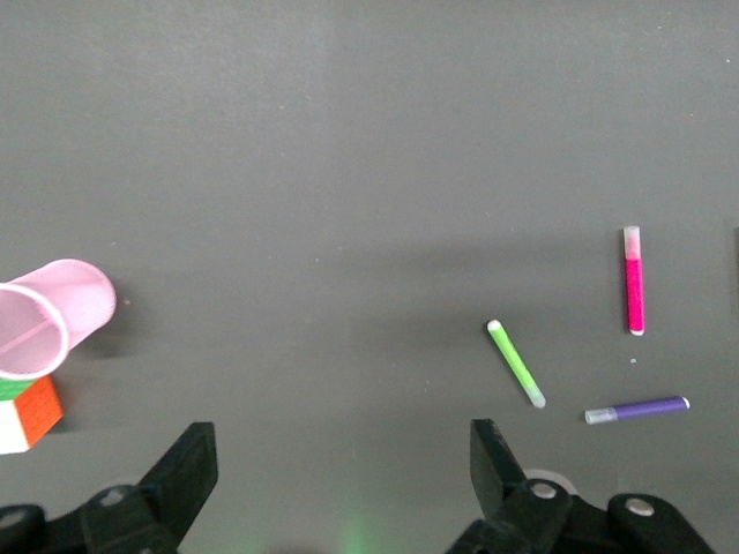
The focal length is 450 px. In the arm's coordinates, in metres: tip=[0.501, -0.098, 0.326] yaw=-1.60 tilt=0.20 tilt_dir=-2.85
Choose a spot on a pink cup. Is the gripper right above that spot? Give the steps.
Pink cup: at (58, 312)
Going straight down, the gripper lands at: (343, 257)
Gap right in the image ≈ -0.249 m
Gap up in the image ≈ -0.020 m
Image right, in the arm's axes = (cos(yaw), sin(yaw)) = (cos(-1.60), sin(-1.60)) = (-0.029, -1.000)
Image up, in the arm's axes = (-sin(yaw), cos(yaw)) = (1.000, -0.029)
Move = gap right × image right + gap up × image up = -0.249 × (-0.029, -1.000) + (-0.020) × (1.000, -0.029) = (-0.013, 0.250) m
Goal = tip + move = (0.501, -0.098) + (-0.013, 0.250) = (0.488, 0.152) m
Distance to move = √((-0.013)² + 0.250²) = 0.250 m
Lined up (within 0.02 m)? 0.250 ≥ 0.02, so no
